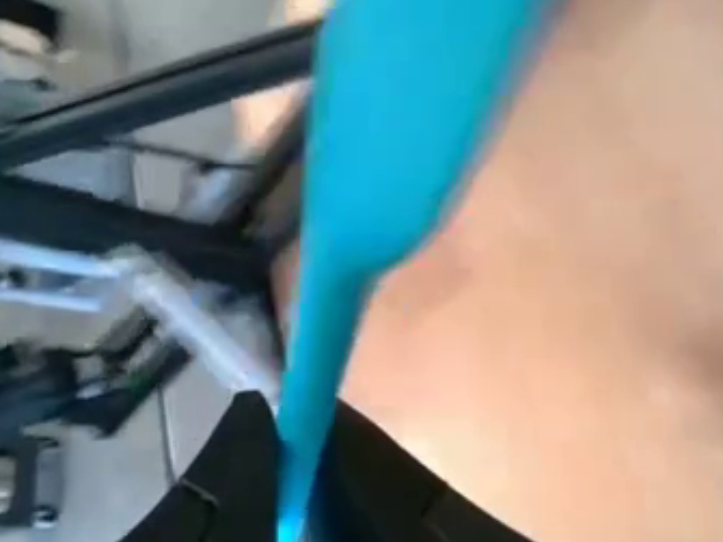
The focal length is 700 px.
[request] What is the Euclidean distance between the teal handle at (372, 204) and the spot at (614, 484), in millimeters?
[reply] 246 millimeters
[request] The teal handle at (372, 204) and the spot at (609, 510): which one is nearer to the camera?
[reply] the teal handle at (372, 204)
[request] How far off is the spot at (447, 273) from whoever took this picture, in millimeters?
[reply] 370 millimeters
[request] Which is nearer in depth, the spot at (614, 484) or the spot at (437, 52)?
[reply] the spot at (437, 52)
[request] Is the spot at (430, 512) in excess of 50 millimeters from the lens? Answer yes or no.
[reply] yes
